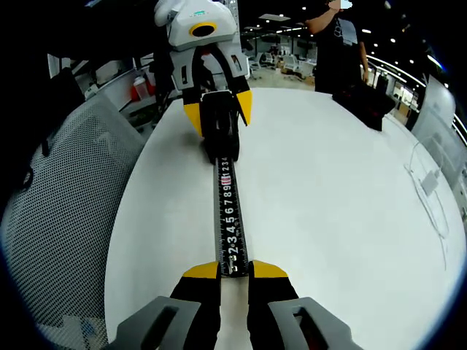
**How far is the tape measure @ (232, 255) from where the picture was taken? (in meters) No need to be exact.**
It's 0.12 meters away.

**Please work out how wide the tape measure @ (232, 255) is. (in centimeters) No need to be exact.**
It's about 3 centimeters across.

